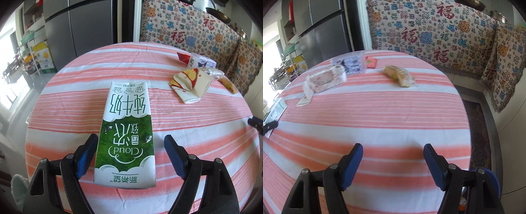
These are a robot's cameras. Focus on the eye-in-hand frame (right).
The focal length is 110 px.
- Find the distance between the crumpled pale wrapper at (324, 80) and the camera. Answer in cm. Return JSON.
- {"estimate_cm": 20.5}
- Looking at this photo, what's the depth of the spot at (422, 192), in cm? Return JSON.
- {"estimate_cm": 8.9}
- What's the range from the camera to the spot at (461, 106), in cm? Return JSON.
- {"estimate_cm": 17.9}
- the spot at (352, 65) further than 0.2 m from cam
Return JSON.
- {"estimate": true}
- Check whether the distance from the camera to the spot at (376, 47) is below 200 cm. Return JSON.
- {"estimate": true}
